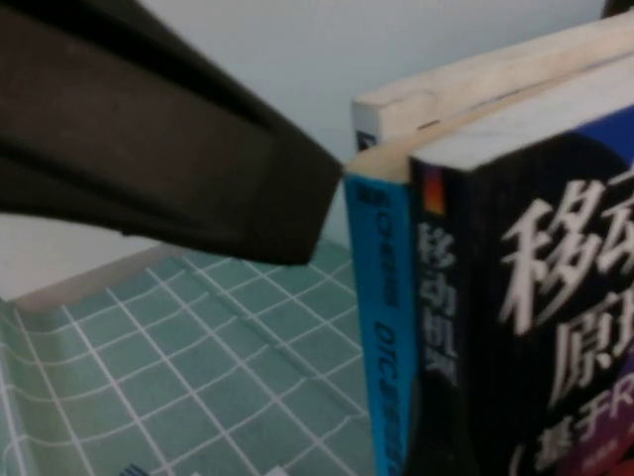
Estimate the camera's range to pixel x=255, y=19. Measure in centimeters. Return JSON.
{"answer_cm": 48.5}
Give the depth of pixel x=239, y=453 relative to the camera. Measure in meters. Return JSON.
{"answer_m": 0.357}
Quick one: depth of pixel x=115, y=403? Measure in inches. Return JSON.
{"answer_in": 15.9}
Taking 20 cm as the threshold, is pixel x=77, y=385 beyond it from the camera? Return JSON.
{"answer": true}
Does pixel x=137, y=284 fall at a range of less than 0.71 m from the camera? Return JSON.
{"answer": true}
